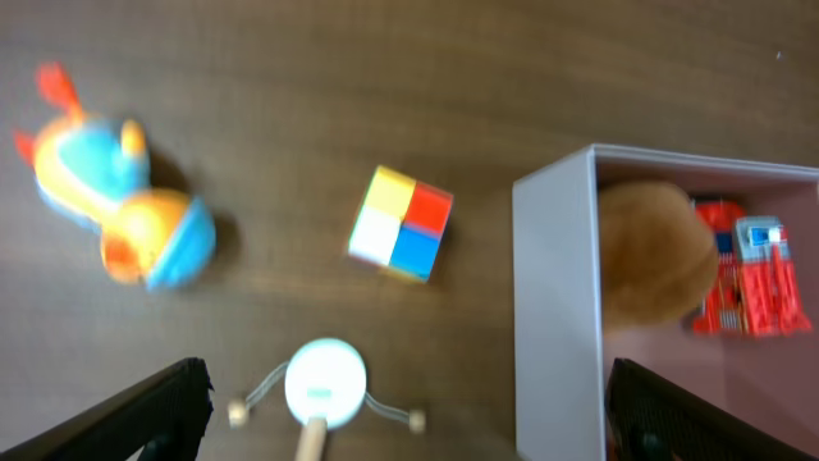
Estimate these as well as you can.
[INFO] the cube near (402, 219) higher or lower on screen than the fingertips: higher
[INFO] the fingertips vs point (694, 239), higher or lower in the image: lower
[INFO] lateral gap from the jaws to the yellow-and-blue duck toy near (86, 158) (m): 0.16 to the left
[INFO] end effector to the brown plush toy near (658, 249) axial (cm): 15
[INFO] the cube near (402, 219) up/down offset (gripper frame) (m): 0.03 down
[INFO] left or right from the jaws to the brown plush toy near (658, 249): right
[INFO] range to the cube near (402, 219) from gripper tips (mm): 150
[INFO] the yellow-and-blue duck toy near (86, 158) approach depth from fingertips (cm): 13
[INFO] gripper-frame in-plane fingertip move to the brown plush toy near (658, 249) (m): 0.15 to the right and 0.04 down
